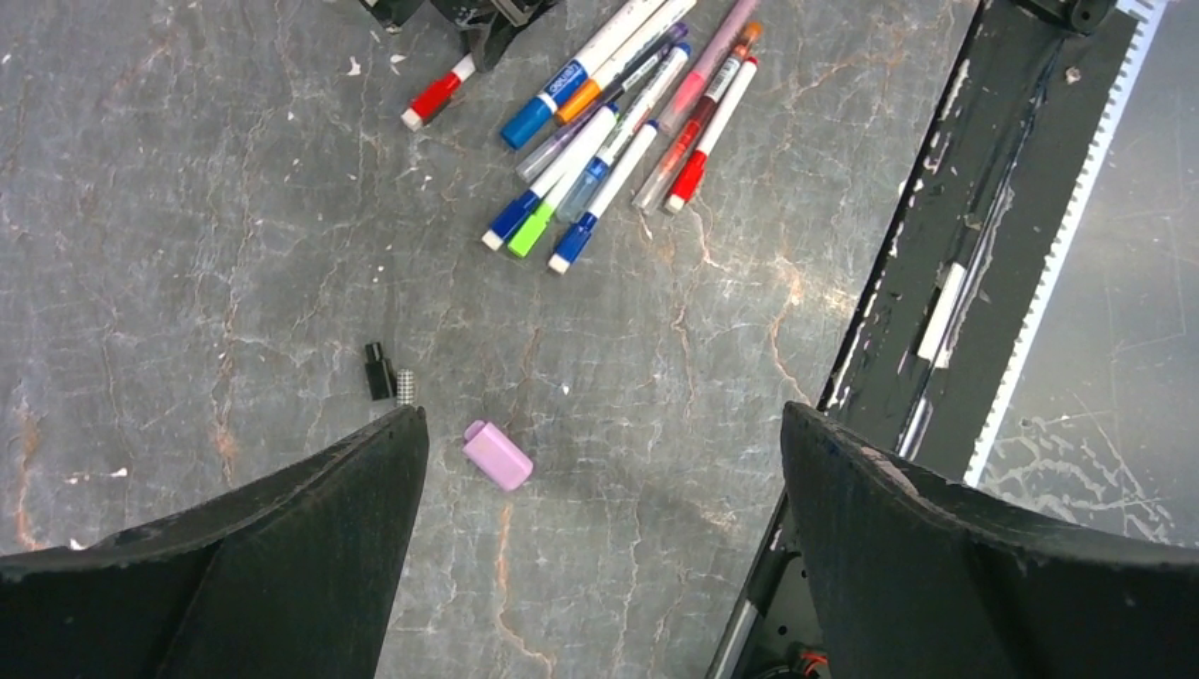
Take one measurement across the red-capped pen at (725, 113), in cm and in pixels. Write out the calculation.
True size ≈ 11.4 cm
Opposite edges: (670, 212), (756, 59)
Apparent size = sqrt((756 - 670)^2 + (212 - 59)^2) = 176 px
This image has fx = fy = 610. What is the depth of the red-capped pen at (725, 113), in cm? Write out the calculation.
Distance from the camera = focal length * true size / apparent size = 610 * 11.4 / 176 = 39.5 cm
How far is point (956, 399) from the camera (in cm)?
42.0
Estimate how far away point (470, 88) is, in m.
0.367
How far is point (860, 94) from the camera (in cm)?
40.6
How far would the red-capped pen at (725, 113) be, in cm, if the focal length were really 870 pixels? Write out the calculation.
Distance from the camera = focal length * true size / apparent size = 870 * 11.4 / 176 = 56.4 cm
